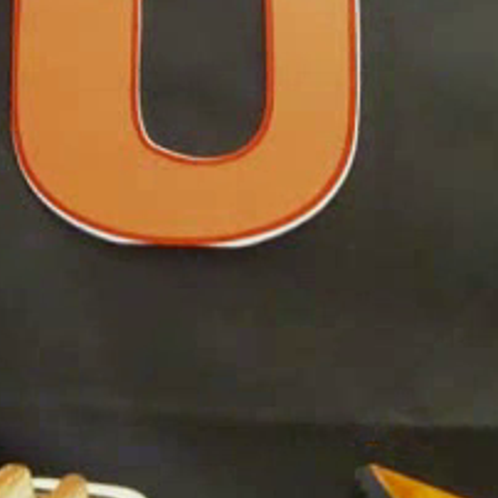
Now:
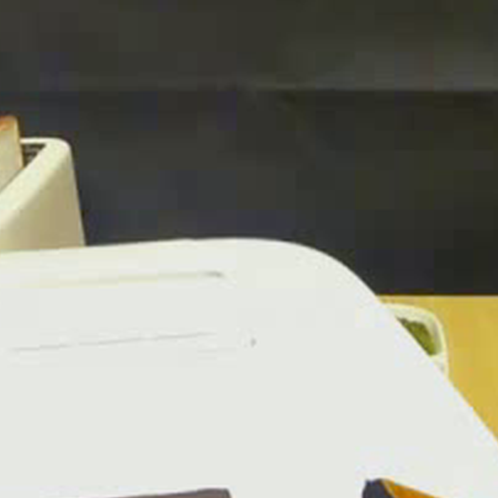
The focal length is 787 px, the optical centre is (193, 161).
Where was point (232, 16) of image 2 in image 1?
[360, 336]
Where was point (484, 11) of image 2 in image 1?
out of view
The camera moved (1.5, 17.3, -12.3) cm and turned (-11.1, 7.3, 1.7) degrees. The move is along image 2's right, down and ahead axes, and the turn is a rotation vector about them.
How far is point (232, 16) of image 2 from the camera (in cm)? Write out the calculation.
Match in image 1: (360, 336)
Lens distortion: too large to triangulate
Depth by eye ≈ 67.2 cm
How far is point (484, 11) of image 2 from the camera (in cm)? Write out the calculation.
Match in image 1: out of view, so can't triangulate
Depth by eye ≈ 64.9 cm
